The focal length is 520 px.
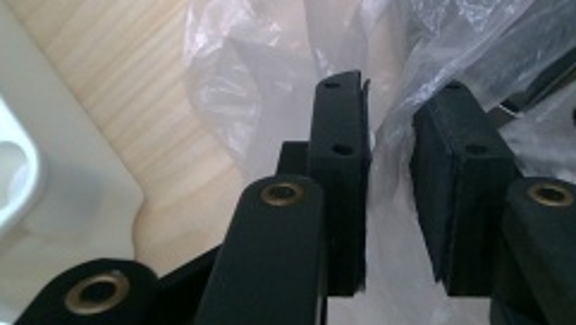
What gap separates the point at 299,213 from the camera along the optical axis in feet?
0.235

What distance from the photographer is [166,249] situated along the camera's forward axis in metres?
0.192

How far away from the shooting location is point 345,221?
0.082m

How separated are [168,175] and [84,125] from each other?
0.035m

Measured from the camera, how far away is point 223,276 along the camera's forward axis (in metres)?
0.061

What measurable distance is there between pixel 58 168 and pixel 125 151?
8.5 centimetres

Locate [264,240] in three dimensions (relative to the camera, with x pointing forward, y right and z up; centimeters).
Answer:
(6.7, -0.3, -1.0)

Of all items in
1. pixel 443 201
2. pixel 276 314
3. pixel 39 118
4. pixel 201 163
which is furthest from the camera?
pixel 201 163

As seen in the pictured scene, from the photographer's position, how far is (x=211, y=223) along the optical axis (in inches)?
7.46

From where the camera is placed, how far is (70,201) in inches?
5.06

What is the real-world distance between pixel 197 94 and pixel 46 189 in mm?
90

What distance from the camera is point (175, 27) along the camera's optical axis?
0.217 metres

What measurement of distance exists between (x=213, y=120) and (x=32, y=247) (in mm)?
79

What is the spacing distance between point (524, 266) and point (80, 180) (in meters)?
0.103

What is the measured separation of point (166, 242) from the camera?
0.632 ft

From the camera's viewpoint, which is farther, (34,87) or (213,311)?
(34,87)

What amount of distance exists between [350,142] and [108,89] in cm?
16.1

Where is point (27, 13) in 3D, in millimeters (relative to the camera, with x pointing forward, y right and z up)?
(242, -116, 67)

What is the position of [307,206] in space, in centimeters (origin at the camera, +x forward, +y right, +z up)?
(7.3, 0.3, -0.6)

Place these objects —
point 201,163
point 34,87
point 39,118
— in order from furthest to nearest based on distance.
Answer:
1. point 201,163
2. point 34,87
3. point 39,118

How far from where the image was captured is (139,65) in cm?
21.7

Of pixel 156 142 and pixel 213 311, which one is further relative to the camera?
pixel 156 142

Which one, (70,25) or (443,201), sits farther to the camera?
(70,25)
